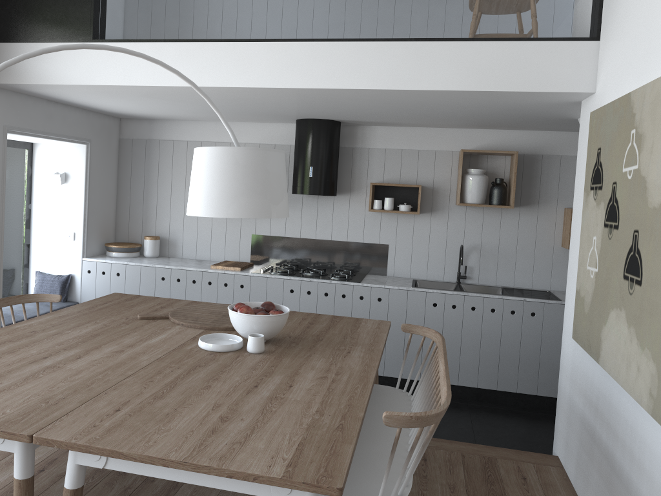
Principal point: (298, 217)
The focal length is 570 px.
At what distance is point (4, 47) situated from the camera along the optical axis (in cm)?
402

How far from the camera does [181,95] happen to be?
13.6 ft

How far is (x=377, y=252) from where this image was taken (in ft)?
17.6

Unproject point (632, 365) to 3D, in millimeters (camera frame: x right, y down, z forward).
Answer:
(1298, 571, 2204)

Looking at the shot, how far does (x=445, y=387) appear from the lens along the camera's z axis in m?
2.17

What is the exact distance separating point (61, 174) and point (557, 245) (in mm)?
4594

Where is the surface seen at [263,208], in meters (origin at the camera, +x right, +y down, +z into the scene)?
(-0.14, -0.03, 2.34)

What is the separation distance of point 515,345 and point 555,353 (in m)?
0.30

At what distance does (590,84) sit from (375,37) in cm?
126

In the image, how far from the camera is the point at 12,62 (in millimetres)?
1933

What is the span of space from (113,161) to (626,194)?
189 inches

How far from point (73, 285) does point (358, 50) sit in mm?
3626

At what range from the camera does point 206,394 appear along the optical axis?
2.11 m

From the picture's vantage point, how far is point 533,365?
15.0ft

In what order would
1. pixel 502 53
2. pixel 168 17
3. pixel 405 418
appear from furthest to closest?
pixel 168 17, pixel 502 53, pixel 405 418

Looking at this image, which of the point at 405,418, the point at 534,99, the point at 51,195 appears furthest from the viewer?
the point at 51,195

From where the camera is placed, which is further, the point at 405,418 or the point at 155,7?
the point at 155,7

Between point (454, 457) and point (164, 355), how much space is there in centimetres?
189

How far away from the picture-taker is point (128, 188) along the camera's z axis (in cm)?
593

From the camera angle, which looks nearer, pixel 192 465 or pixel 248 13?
pixel 192 465

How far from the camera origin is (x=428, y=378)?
274 centimetres

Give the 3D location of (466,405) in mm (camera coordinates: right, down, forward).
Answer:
(1360, 1513, 4580)

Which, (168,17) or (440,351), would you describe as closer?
(440,351)
